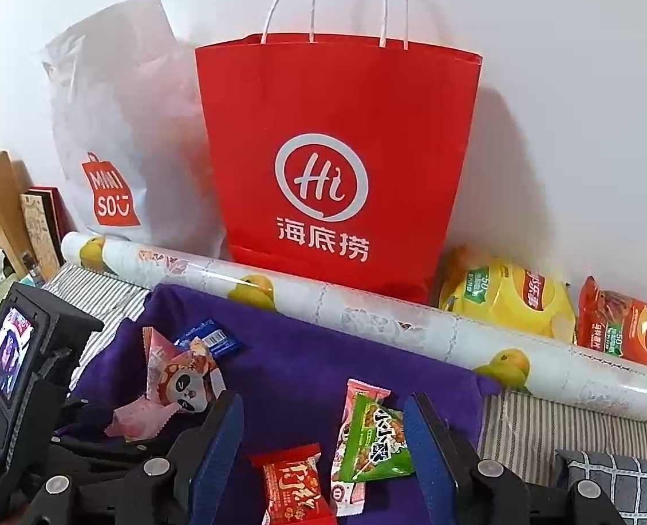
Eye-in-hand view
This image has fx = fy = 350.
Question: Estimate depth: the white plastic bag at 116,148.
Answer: approximately 30.0 centimetres

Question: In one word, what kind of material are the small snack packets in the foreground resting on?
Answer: Cloth

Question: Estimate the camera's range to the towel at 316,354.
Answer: approximately 32.1 centimetres

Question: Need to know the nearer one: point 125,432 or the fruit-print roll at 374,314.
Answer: point 125,432

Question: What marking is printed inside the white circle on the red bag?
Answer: The word "Hi" is written in white inside the circle.

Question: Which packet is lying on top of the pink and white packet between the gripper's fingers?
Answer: A green snack packet is lying on top of the pink and white one.

